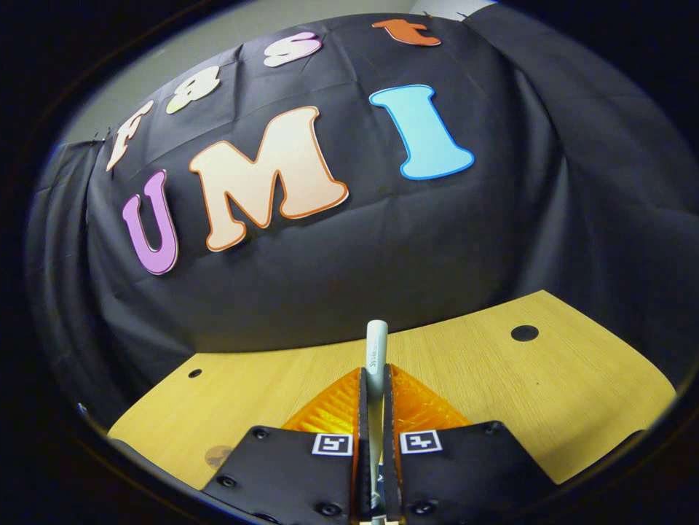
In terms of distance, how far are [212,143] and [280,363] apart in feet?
2.111

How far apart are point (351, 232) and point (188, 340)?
0.624 m

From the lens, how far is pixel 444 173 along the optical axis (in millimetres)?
422

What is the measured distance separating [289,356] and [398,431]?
53.8 cm

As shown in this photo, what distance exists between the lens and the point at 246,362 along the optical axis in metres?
0.550

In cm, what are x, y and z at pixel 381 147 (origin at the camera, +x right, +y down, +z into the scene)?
(5.9, -27.1, 42.8)

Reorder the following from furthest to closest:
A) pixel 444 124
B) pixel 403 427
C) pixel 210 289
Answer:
pixel 210 289 → pixel 444 124 → pixel 403 427

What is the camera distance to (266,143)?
439 mm

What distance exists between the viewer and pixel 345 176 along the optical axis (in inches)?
17.56

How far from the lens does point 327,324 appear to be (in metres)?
0.527

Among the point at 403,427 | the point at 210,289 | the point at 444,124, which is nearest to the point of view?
the point at 403,427

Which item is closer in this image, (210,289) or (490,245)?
(490,245)

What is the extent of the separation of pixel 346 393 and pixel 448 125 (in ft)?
1.843

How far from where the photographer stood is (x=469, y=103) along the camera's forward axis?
1.268 ft

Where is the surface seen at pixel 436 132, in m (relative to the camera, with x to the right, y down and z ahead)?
(0.178, -0.323, 0.408)

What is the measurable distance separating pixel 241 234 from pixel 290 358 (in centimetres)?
35.3

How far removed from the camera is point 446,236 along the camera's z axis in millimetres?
449

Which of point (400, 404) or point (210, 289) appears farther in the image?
point (210, 289)

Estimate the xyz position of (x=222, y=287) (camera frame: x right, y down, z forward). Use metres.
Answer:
(-0.324, 0.069, 0.527)

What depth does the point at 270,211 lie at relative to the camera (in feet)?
1.536

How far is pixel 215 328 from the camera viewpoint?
0.542m

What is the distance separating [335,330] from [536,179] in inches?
26.15

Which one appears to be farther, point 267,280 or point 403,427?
point 267,280
